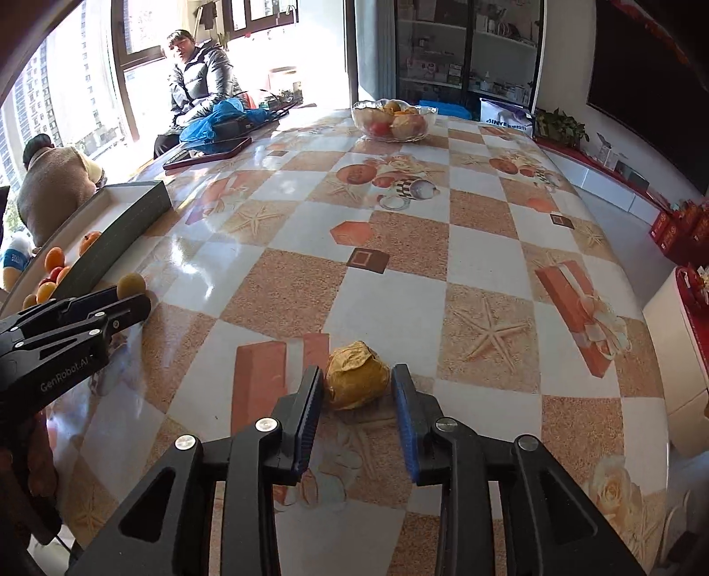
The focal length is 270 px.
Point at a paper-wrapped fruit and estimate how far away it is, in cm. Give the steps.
Location: (358, 376)
Edge pixels: (325, 385), (385, 364)
Size in pixels = sqrt((385 - 325)^2 + (385 - 364)^2) = 64 px
Physical size ≈ 2.6 cm
Distance from the camera = focal length * physical size / size in pixels = 270 * 2.6 / 64 = 11.0 cm
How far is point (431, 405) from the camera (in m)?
0.089
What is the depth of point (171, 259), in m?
0.189
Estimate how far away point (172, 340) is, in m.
0.140
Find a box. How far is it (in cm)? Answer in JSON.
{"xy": [565, 294], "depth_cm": 15.5}
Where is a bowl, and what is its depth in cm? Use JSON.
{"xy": [412, 122], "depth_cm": 29.2}
